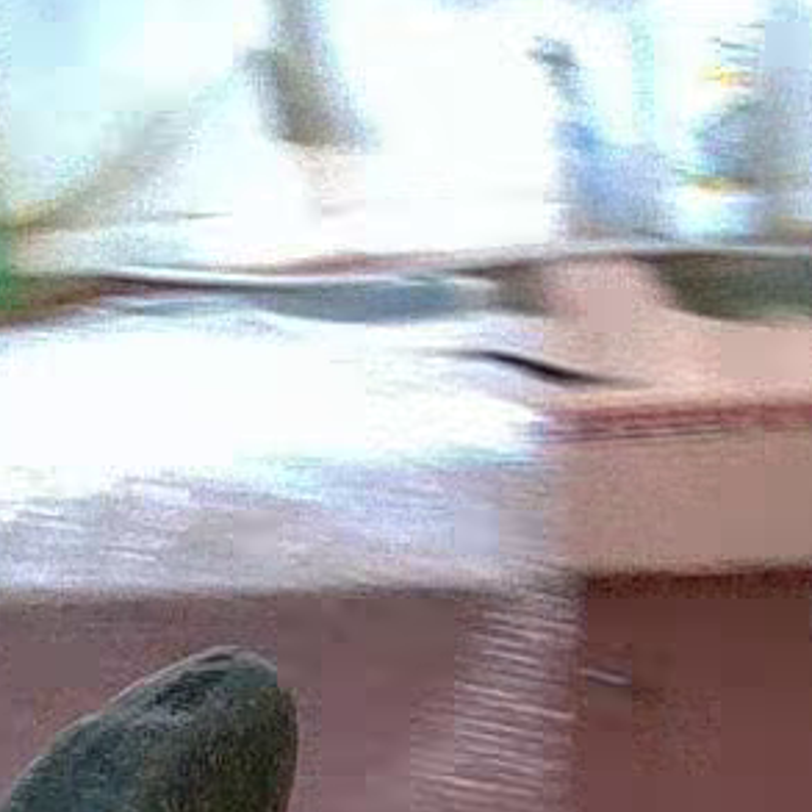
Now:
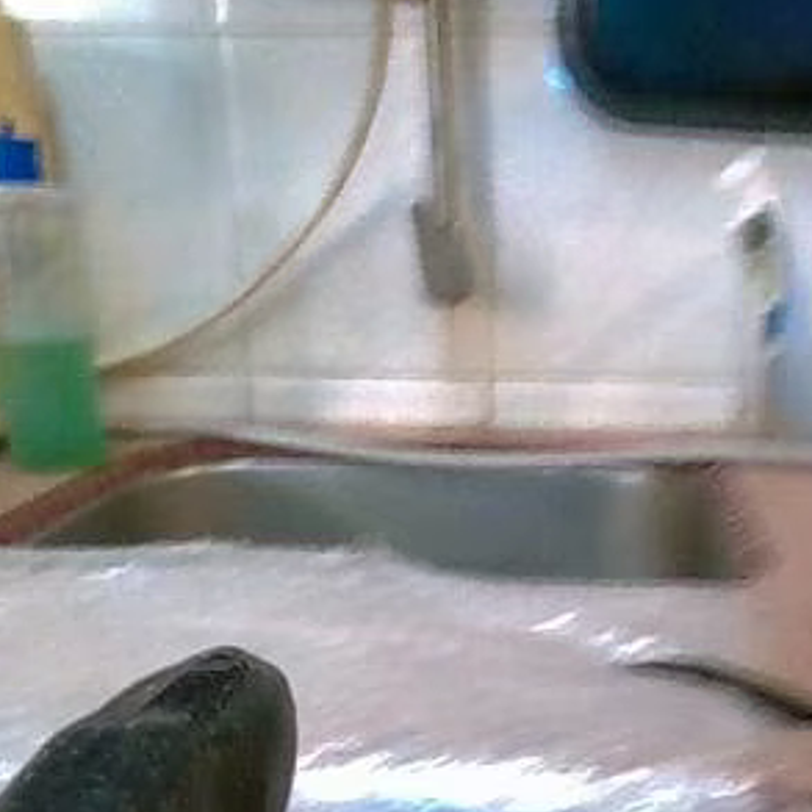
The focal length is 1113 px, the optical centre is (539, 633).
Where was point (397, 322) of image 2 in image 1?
[263, 162]
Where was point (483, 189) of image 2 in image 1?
[327, 38]
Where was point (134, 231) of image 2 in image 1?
[19, 96]
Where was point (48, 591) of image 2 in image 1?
[7, 356]
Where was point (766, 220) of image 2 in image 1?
[563, 46]
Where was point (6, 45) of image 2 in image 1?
out of view
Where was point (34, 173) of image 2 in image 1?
out of view
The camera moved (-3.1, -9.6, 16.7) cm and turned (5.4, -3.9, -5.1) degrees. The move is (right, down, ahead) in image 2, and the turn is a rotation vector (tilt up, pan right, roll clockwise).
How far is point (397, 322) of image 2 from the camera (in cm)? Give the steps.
Match in image 1: (263, 162)
Lens distortion: small
With the camera's turn undone = (263, 162) rotated by (-5.4, 3.9, 5.1) degrees = (386, 268)
Shift in y = 268 - 322 = -54 px
Pixels from centre = 268 - 633 = -365 px
Depth = (focal length * move down - pixels from centre * move ahead) / shift = (1113 * (-9.6) - (-365) * 16.7) / (-54) = (-10684.8 - (-6095.5)) / (-54) = -4589.3 / (-54) = 85.0 cm
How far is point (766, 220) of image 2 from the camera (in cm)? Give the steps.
Match in image 1: (563, 46)
Lens distortion: small
With the camera's turn undone = (563, 46) rotated by (-5.4, 3.9, 5.1) degrees = (682, 179)
Shift in x = 682 - 766 = -84 px
Pixels from centre = 682 - 539 = 143 px
Depth = (focal length * move right - pixels from centre * move ahead) / shift = (1113 * (-3.1) - 143 * 16.7) / (-84) = (-3450.3 - 2388.1) / (-84) = -5838.4 / (-84) = 69.5 cm
